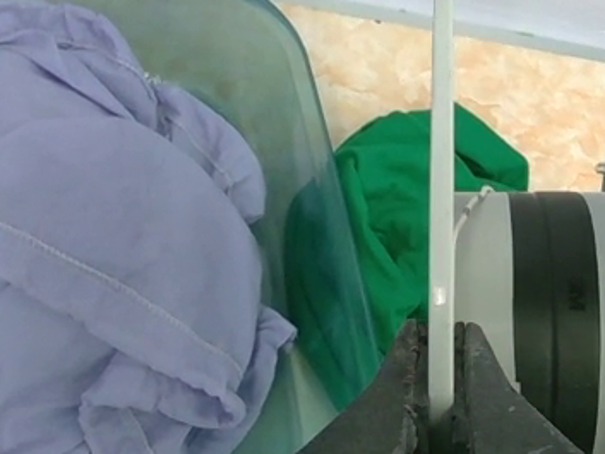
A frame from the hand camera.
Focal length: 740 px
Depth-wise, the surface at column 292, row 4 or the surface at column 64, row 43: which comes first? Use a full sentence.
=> Measured from the camera, the closer of the surface at column 292, row 4 and the surface at column 64, row 43 is the surface at column 64, row 43.
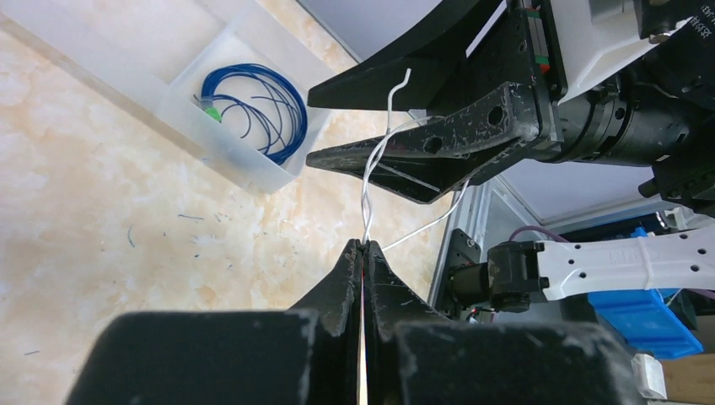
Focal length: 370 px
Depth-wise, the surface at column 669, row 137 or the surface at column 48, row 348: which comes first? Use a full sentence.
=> Measured from the camera, the closer of the surface at column 669, row 137 and the surface at column 48, row 348 is the surface at column 669, row 137.
